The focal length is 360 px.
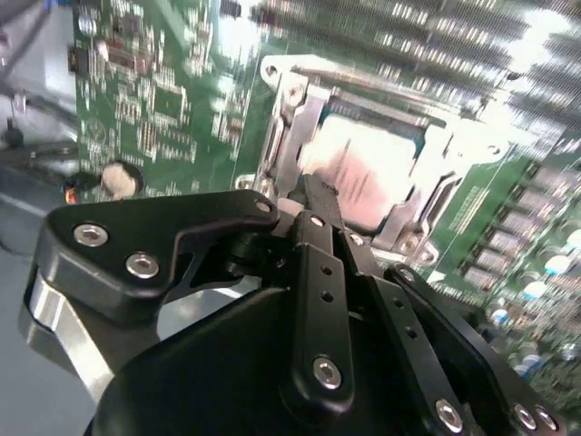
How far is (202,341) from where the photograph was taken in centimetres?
6.6

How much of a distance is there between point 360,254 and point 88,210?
80 mm

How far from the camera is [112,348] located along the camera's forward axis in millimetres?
63

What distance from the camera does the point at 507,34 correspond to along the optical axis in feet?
0.40

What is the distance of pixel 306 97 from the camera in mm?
145

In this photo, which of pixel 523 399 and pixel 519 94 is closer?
pixel 523 399

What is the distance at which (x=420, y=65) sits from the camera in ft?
0.44

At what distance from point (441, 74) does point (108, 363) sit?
13.7 centimetres

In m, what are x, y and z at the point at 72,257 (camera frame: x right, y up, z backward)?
(-0.039, -0.007, -0.064)

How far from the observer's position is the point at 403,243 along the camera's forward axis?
166 millimetres

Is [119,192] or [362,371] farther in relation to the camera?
[119,192]

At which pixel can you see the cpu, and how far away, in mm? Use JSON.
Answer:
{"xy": [369, 172], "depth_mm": 152}

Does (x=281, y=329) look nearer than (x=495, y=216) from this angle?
Yes

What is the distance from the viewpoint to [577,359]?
17.7 centimetres

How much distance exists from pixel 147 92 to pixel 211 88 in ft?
0.11

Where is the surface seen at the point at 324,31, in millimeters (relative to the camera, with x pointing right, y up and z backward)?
(14, 71, -137)

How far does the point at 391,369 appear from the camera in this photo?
7.7 centimetres

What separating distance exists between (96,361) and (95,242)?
0.02 meters
